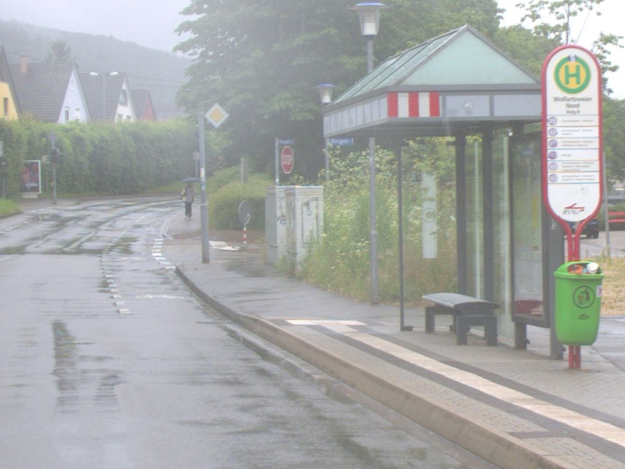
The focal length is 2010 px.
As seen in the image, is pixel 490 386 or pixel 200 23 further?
pixel 200 23

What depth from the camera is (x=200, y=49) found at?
7013cm

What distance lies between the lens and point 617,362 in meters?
19.3

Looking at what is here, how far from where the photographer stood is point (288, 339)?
77.0 feet

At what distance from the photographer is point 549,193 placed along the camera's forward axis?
63.9 feet

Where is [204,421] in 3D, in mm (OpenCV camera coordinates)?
(-787, 1351, 14687)

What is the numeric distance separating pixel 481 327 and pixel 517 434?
27.4 ft

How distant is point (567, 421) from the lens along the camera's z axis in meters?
13.4

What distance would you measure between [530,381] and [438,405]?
7.28 ft

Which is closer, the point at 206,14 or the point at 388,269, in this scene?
the point at 388,269

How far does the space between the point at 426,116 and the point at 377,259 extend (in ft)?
38.1

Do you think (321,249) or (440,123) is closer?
(440,123)

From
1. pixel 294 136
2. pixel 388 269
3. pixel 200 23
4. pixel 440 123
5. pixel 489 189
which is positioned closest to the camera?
pixel 440 123

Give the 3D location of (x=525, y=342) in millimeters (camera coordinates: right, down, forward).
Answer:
(2315, 1162, 21904)

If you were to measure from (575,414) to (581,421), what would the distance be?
1.39 feet

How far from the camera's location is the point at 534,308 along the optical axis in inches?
801

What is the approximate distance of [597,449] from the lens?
11708mm

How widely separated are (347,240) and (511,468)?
22.2 metres

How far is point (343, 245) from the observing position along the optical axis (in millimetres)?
34863

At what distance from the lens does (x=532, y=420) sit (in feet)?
43.7

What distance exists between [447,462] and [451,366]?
589 cm

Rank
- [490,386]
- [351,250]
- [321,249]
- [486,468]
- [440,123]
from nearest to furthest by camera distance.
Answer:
[486,468]
[490,386]
[440,123]
[351,250]
[321,249]

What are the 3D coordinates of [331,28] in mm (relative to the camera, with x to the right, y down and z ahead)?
(640, -7023, 69317)
